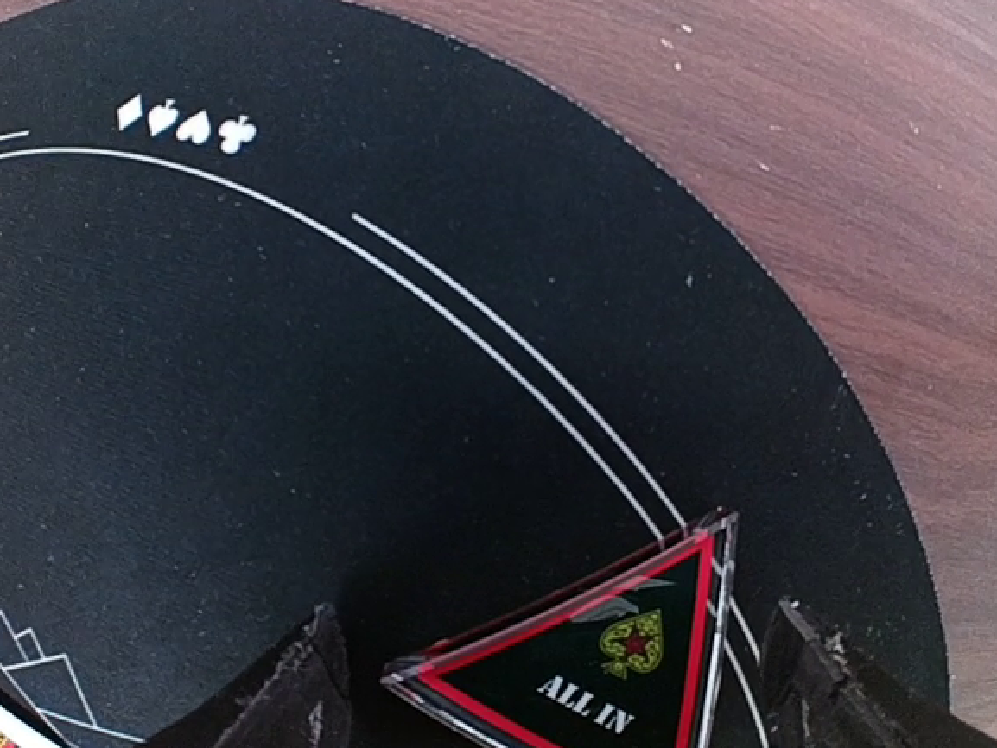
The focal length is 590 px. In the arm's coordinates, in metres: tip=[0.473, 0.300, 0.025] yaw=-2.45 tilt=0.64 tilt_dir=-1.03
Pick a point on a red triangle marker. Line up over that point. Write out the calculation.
Red triangle marker: pixel (605, 667)
Going straight down, the gripper lands at: (560, 647)
Gap right in the picture ≈ 0.007 m
Gap up in the picture ≈ -0.004 m
Picture right, in the arm's axes = (cos(yaw), sin(yaw)) = (cos(-2.45), sin(-2.45)) = (-0.770, -0.638)
Picture up, in the arm's axes = (-sin(yaw), cos(yaw)) = (0.638, -0.770)
Move = gap right × picture right + gap up × picture up = 0.007 × (-0.770, -0.638) + (-0.004) × (0.638, -0.770) = (-0.008, -0.001) m
New position = tip + move = (0.473, 0.300) + (-0.008, -0.001) = (0.465, 0.299) m
Distance to move = √((-0.008)² + (-0.001)²) = 0.008 m
Lined up before moving (within 0.02 m)? 0.008 < 0.02, so yes
